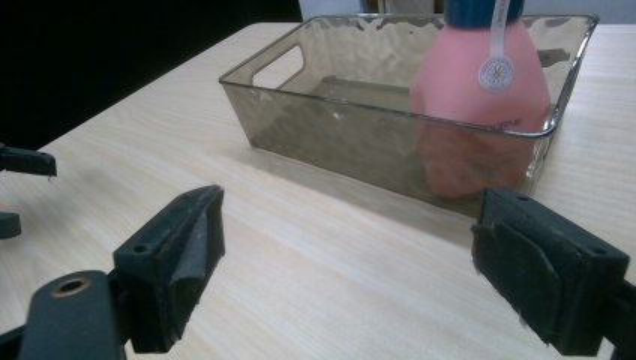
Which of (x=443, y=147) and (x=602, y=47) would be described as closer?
(x=443, y=147)

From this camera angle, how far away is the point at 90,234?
0.300 m

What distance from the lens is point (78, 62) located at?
2.860ft

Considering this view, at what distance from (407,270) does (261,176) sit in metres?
0.160

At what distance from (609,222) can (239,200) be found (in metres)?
0.263

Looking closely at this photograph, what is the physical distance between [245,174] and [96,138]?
27.5 centimetres

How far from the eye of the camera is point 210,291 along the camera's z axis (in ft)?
0.740

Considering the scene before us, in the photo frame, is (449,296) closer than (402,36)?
Yes

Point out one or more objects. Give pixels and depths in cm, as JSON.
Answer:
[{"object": "bin wall", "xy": [300, 113], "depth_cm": 25.2}, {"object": "bottle", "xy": [480, 105], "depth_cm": 17.5}]

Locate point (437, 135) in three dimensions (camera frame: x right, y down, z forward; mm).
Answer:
(69, -25, 189)

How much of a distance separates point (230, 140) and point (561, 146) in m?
0.308

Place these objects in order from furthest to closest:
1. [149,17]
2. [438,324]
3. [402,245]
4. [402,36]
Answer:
1. [149,17]
2. [402,36]
3. [402,245]
4. [438,324]

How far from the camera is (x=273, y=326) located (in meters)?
0.198

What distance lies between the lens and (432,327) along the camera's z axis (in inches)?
6.97

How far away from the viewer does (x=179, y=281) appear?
68 mm

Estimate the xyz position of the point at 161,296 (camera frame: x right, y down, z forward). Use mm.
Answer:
(-31, 23, 65)

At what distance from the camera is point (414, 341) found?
0.174m

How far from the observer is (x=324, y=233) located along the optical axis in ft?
0.789
